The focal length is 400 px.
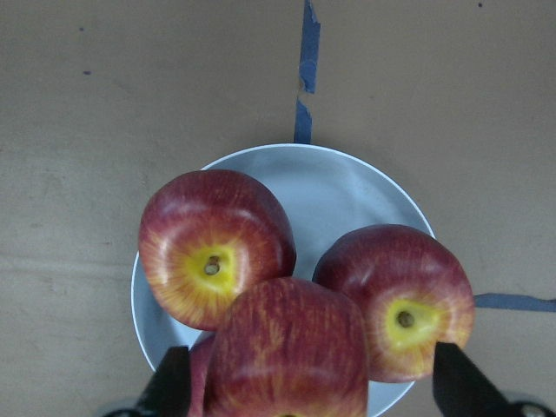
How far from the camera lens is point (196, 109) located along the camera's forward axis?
235mm

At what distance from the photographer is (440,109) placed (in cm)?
23.5

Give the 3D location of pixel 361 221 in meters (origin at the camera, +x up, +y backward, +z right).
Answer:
(-0.010, -0.240, 0.047)

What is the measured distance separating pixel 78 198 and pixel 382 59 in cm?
19.9

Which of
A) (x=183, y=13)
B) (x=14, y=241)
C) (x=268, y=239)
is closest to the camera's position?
(x=268, y=239)

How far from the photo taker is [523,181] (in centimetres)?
24.1

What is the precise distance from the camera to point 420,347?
182mm

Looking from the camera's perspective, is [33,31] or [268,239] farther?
[33,31]

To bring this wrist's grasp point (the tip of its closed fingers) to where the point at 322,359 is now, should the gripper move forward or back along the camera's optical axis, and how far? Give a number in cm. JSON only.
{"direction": "back", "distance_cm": 3.2}

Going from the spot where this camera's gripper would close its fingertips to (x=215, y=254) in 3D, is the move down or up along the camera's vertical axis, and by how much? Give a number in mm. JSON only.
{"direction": "up", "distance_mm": 38}

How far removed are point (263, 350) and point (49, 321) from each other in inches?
7.68

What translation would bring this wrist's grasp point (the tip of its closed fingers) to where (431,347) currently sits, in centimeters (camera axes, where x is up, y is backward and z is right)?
(-0.4, -2.3, 5.6)

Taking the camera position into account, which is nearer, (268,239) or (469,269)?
(268,239)

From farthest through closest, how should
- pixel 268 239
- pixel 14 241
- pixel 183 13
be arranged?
pixel 14 241
pixel 183 13
pixel 268 239

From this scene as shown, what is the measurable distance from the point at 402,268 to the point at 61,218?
0.202m

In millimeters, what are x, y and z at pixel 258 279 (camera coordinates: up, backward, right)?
(-33, -181, -11)

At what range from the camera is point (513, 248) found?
248 mm

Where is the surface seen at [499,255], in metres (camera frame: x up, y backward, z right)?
(-0.031, -0.249, 0.135)

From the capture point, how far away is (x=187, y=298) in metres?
0.180

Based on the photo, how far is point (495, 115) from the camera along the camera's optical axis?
235 millimetres

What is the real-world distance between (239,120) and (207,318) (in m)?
0.115

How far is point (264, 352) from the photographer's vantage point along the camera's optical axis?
0.128m

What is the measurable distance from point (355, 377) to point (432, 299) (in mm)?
67

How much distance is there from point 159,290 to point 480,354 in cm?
20.8

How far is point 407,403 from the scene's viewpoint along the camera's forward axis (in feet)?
0.870

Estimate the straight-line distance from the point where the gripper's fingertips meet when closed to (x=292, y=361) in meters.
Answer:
0.036

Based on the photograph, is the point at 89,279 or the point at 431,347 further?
the point at 89,279
